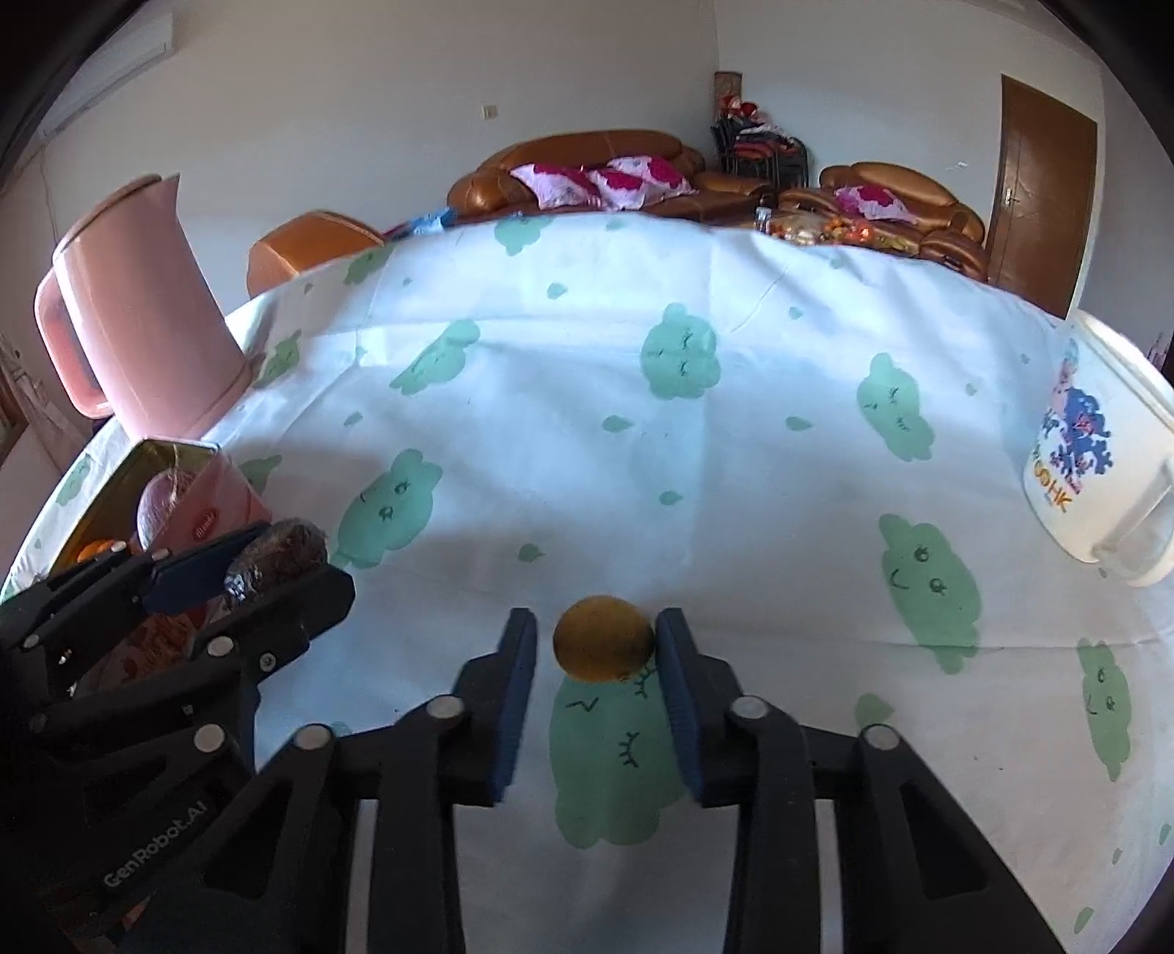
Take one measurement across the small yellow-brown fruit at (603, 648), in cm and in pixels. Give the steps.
Physical size ≈ 2.3 cm
Edge pixels: (603, 595), (603, 682)
Size in the image = 682 − 595 = 87 px
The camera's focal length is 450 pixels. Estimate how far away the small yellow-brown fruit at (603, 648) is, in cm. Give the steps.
Depth = focal length × physical size ÷ size in the image = 450 × 2.3 ÷ 87 = 11.9 cm
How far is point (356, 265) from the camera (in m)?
0.292
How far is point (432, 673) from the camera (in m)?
0.130
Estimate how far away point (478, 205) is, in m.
1.928
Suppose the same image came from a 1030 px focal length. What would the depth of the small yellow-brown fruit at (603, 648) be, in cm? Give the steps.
Depth = focal length × physical size ÷ size in the image = 1030 × 2.3 ÷ 87 = 27.2 cm
